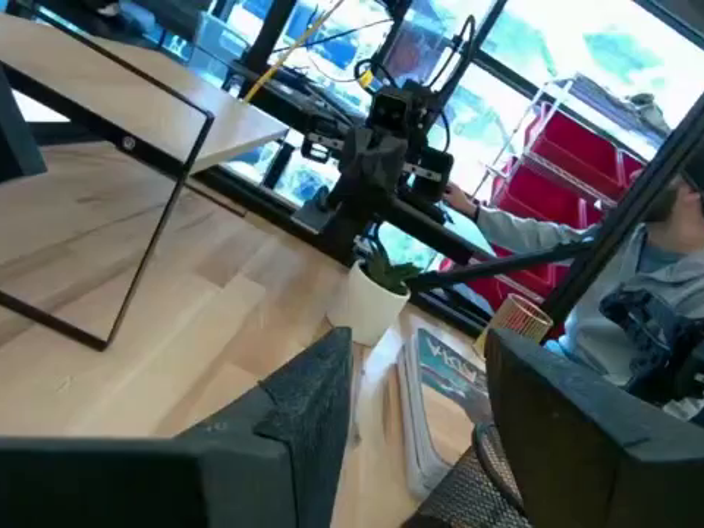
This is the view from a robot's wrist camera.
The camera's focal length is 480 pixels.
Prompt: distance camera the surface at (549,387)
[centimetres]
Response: around 7.2 cm

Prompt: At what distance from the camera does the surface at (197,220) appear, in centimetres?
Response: around 55.1 cm

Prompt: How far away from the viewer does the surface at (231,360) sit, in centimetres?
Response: around 36.8 cm

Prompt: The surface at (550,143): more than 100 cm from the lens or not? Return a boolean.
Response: true

